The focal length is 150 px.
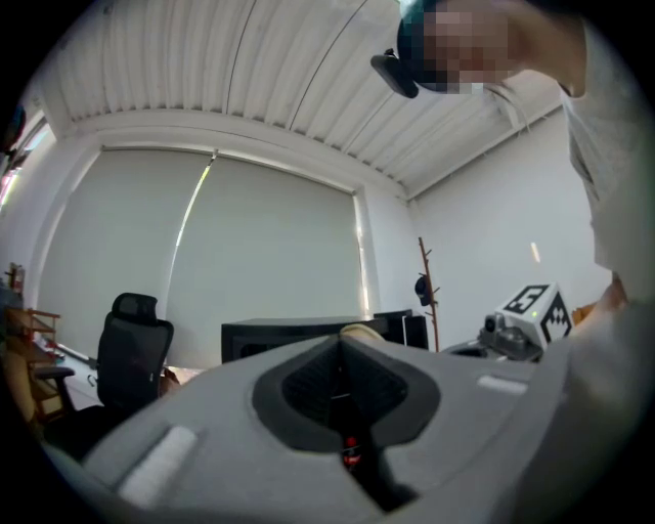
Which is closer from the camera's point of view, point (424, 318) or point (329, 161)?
point (424, 318)

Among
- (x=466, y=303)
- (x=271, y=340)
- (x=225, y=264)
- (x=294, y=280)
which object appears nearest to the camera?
(x=271, y=340)

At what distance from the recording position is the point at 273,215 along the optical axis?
1.425 m

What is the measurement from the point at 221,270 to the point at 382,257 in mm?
1562

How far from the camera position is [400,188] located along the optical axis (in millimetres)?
2304

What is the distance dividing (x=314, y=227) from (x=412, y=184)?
1.936 m

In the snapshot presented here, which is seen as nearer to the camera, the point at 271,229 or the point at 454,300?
the point at 271,229

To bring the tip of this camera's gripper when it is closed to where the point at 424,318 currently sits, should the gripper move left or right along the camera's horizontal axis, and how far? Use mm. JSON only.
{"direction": "right", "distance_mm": 196}

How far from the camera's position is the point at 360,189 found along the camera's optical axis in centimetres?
199.2

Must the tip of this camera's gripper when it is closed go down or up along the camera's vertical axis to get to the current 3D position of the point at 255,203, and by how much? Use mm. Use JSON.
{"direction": "up", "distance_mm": 615}

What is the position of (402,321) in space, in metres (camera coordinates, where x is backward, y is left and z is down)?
(-0.338, -0.172, 0.147)

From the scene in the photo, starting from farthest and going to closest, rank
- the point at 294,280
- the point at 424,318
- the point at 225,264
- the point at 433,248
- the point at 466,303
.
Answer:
the point at 433,248, the point at 466,303, the point at 294,280, the point at 225,264, the point at 424,318

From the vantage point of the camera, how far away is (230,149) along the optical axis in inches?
50.51

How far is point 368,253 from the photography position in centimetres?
170.6

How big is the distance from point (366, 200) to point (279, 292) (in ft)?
4.912

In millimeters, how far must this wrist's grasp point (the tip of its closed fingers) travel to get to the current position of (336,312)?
1414

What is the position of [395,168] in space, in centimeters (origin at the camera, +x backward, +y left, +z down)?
(-203.2, -97.4, -140.0)

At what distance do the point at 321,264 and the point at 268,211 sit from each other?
746 millimetres

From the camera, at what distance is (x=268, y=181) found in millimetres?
1499

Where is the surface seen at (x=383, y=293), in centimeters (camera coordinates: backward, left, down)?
(-150.8, -53.2, 33.1)

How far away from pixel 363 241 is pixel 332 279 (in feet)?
2.086

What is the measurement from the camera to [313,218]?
164.5 centimetres

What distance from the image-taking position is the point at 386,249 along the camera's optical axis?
1756 mm

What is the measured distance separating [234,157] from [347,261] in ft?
5.640

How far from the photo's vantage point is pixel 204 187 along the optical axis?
3.731ft

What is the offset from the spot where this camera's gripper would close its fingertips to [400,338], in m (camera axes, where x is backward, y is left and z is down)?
(-0.215, -0.157, 0.130)

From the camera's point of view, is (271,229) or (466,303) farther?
(466,303)
